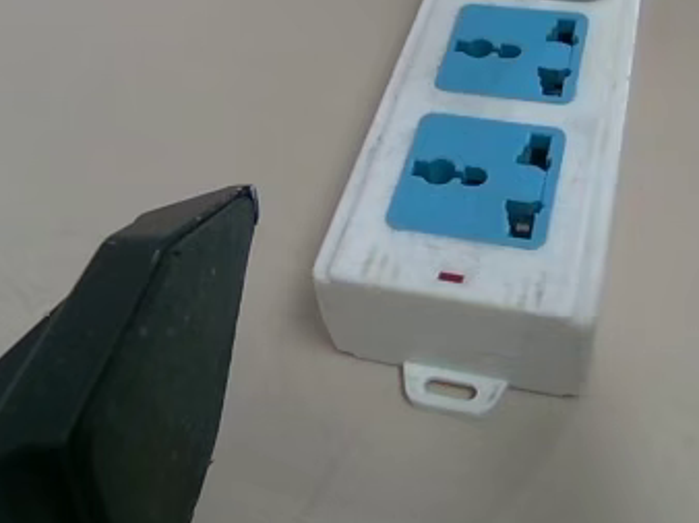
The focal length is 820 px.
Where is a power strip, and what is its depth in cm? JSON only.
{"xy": [462, 259], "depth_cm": 15.7}
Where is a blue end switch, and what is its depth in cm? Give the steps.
Location: (476, 176)
Opposite edges: (403, 167), (554, 191)
Span in pixels = sqrt((554 - 403)^2 + (191 - 167)^2) = 153 px
Real span ≈ 3.2 cm
Distance = focal length * real span / span in pixels = 820 * 3.2 / 153 = 17.2 cm
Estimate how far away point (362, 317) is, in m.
0.162
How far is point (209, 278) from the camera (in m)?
0.086
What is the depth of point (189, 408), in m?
0.079
